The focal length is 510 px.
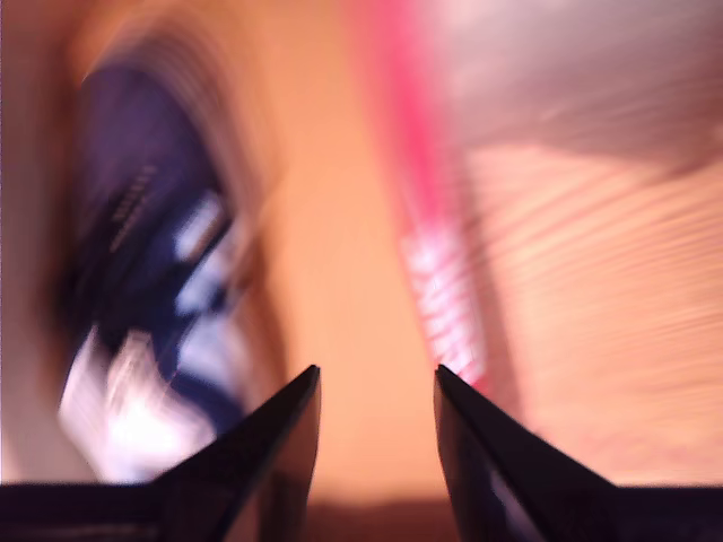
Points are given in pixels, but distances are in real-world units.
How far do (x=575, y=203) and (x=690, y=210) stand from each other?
4.9cm

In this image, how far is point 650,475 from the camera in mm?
267

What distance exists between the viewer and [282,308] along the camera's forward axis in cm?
30.4

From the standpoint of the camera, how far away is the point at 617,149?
23.6 centimetres

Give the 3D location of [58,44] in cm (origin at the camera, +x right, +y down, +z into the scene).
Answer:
(-17.9, -13.1, 29.7)

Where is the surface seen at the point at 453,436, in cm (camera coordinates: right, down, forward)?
(1.8, 3.5, 10.9)

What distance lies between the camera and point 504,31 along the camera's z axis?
23.8 centimetres

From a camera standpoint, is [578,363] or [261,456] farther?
[578,363]

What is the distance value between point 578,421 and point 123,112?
10.98 inches

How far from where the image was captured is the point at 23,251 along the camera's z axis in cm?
28.9

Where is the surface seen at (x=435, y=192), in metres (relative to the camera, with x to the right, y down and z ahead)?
(0.035, -0.040, 0.264)

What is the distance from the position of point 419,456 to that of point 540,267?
5.19 inches

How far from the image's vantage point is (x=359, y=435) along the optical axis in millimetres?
309

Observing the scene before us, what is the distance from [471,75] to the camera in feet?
0.807

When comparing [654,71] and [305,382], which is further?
[654,71]

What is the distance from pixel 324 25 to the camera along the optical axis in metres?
0.260

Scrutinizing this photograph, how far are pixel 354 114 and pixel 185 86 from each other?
0.287 feet

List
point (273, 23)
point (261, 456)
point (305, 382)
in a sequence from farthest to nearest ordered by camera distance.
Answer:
point (273, 23) → point (305, 382) → point (261, 456)

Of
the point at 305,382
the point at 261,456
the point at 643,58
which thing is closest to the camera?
the point at 261,456

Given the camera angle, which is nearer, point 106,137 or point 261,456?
point 261,456

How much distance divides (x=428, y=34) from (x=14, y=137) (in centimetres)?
23.1

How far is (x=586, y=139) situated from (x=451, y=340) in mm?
121

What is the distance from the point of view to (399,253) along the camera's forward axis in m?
0.277
